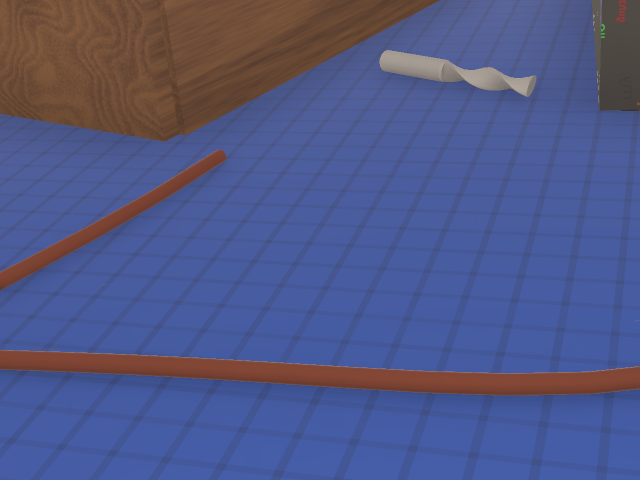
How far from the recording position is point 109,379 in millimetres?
260

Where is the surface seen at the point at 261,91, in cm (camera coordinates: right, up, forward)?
(-2.5, 6.4, 45.2)

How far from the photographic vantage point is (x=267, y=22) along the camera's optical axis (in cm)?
44.7

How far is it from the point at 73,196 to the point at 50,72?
0.284 ft

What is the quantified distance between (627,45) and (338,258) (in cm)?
15.1

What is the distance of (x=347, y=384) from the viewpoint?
0.244 metres

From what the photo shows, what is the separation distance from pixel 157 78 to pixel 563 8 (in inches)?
9.22

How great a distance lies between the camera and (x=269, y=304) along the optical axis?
0.940ft

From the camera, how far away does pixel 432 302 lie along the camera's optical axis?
0.279 m

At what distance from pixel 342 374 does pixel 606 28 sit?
0.655 feet

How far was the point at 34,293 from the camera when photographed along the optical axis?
1.004ft

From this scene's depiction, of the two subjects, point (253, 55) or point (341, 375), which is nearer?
point (341, 375)

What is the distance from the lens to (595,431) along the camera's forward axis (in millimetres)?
223

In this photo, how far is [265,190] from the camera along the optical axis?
1.174 feet

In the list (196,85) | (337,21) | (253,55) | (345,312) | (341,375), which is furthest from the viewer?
(337,21)

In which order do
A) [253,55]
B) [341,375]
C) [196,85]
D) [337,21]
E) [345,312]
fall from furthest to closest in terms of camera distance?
[337,21] → [253,55] → [196,85] → [345,312] → [341,375]

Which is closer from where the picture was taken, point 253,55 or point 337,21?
point 253,55

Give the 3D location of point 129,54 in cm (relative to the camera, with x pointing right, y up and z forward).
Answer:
(-7.4, 7.2, 40.2)

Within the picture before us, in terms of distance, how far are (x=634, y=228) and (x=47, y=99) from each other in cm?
25.5

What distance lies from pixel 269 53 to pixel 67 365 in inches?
8.83

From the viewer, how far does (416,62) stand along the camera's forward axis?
1.465ft

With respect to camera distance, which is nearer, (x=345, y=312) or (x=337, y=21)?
(x=345, y=312)

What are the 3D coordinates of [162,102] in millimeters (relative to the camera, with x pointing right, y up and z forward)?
(-61, 54, 406)
